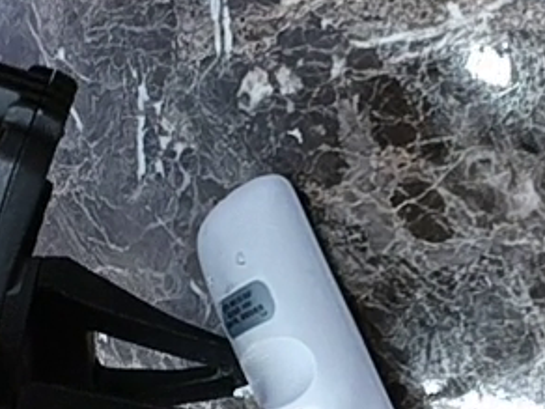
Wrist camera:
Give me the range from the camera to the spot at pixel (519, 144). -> Its depth is about 0.137 m.
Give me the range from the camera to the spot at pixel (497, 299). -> Its depth is about 0.148 m.
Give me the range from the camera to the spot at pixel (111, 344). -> Its depth is about 0.303 m.
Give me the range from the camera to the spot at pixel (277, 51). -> Its depth is about 0.189 m.
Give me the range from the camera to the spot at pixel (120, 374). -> Its depth is about 0.222 m.
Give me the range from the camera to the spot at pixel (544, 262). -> Its depth is about 0.137 m.
